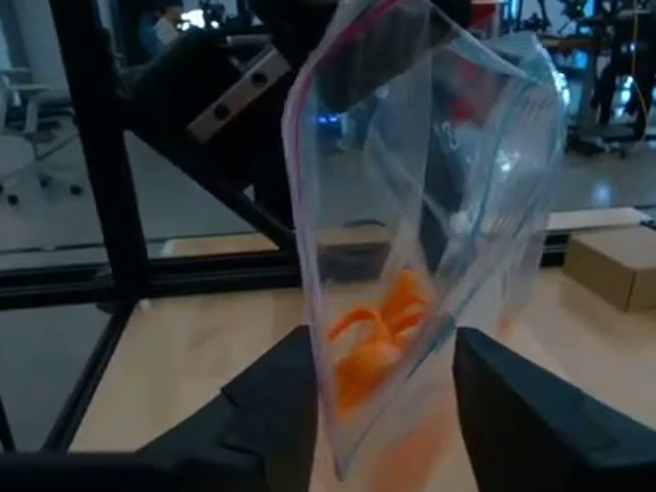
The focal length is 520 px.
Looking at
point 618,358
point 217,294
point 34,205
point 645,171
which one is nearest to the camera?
point 618,358

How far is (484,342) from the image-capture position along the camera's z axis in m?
0.093

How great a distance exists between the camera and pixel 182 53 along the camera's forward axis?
205mm

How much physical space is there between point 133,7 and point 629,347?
432.7 centimetres

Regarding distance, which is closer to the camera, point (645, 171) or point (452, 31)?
point (452, 31)

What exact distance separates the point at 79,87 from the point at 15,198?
10.968 ft

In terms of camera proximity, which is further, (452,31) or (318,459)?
(318,459)

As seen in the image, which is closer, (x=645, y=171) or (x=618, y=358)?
(x=618, y=358)

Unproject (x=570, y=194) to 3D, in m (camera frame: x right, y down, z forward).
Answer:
(1.583, -0.337, 3.352)

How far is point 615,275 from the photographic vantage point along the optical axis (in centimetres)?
55.5

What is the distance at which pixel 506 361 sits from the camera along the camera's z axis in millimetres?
83

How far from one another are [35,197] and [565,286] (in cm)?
360.2

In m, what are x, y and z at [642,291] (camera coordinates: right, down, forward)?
(0.334, 0.048, 0.540)

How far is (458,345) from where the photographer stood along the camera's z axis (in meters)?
0.094

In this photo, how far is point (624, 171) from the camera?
12.228 feet

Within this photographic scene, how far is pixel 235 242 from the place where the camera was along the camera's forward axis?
76.6 cm

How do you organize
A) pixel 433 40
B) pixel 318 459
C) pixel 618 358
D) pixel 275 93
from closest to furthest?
pixel 433 40
pixel 275 93
pixel 318 459
pixel 618 358

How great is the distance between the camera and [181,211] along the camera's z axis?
9.830 feet

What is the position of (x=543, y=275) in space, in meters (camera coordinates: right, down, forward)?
(0.267, 0.037, 0.634)

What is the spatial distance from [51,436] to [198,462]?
0.435m

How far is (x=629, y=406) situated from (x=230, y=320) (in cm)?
38.7

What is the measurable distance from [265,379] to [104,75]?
1.722ft

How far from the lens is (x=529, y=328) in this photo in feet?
1.736
